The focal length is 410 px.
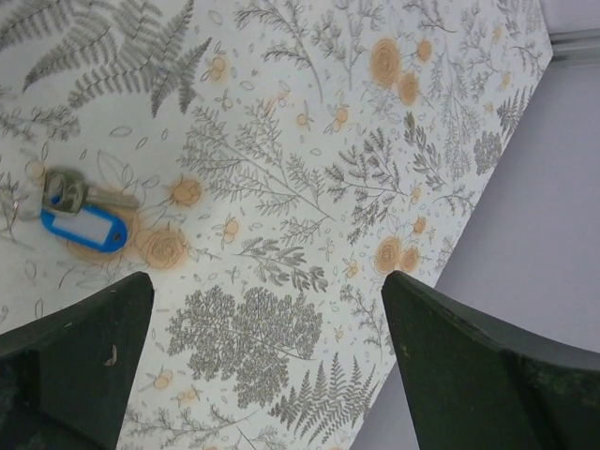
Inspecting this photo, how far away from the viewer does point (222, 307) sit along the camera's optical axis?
29.8 centimetres

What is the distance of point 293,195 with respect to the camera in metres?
0.320

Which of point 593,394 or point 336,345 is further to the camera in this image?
point 336,345

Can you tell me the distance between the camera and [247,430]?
0.344m

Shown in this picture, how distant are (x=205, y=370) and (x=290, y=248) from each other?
115 millimetres

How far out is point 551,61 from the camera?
22.32 inches

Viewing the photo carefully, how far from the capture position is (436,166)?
0.438 meters

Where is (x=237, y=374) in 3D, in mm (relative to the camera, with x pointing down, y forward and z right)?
(121, 323, -51)

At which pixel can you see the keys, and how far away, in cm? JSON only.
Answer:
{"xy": [82, 214], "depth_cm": 21.8}

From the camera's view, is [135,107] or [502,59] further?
[502,59]

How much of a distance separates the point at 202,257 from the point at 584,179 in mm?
447

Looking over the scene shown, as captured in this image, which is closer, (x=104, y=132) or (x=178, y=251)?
(x=104, y=132)

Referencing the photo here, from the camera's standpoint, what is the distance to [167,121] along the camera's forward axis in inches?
9.47

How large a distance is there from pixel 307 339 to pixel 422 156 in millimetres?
215

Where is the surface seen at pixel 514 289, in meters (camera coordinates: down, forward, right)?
(0.072, 0.471, 0.239)

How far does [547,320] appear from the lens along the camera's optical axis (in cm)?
43.7

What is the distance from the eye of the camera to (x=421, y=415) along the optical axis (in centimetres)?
11.6

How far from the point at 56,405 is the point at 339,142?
0.292 meters
